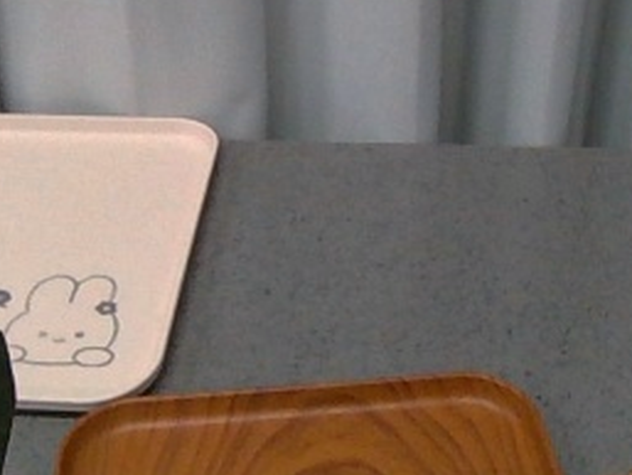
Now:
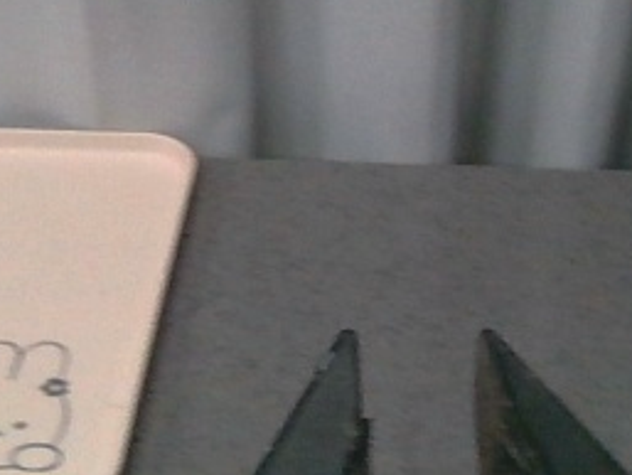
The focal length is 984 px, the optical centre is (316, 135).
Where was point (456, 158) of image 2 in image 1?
[441, 139]
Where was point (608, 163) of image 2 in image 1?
[572, 142]
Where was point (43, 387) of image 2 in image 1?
[96, 308]
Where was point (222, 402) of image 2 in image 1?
[243, 318]
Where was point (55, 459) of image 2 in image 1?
[108, 357]
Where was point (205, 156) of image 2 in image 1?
[226, 138]
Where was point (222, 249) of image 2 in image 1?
[242, 208]
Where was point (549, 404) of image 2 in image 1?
on the gripper
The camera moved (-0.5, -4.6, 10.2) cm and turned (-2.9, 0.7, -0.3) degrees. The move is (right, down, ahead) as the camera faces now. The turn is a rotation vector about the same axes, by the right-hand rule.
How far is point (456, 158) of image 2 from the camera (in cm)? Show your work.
Same point in image 1: (441, 139)
Lens distortion: small
Without the rotation = (441, 139) rotated by (2.9, -0.7, 0.3) degrees = (429, 90)
Shift in y = 90 - 158 = -68 px
Pixels from centre = 90 - 135 = -45 px
Depth = (focal length × move down - pixels from centre × move ahead) / shift = (984 × (-4.6) - (-45) × 10.2) / (-68) = (-4526.4 - (-459)) / (-68) = -4067.4 / (-68) = 59.8 cm
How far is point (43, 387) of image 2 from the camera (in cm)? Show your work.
Same point in image 1: (96, 308)
Lens distortion: small
Without the rotation = (96, 308) rotated by (2.9, -0.7, 0.3) degrees = (84, 256)
Shift in y = 256 - 387 = -131 px
Pixels from centre = 256 - 135 = 121 px
Depth = (focal length × move down - pixels from centre × move ahead) / shift = (984 × (-4.6) - 121 × 10.2) / (-131) = (-4526.4 - 1234.2) / (-131) = -5760.6 / (-131) = 44.0 cm
